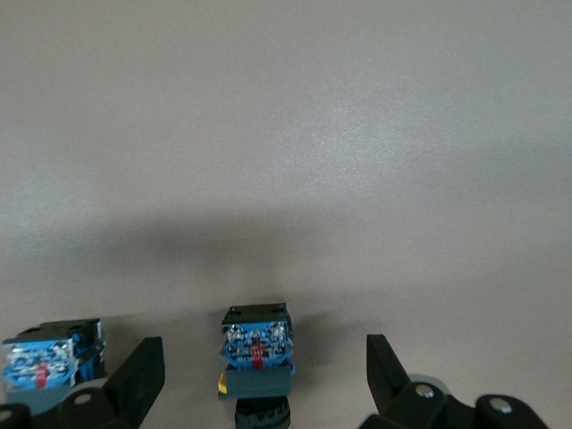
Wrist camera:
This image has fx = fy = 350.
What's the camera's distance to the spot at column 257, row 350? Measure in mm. 171 mm
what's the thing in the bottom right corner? It's a black finger of the gripper.
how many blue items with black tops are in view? There are two of them.
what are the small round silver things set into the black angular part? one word screws
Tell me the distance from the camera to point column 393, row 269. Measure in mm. 195 mm
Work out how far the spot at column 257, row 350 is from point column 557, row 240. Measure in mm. 178 mm
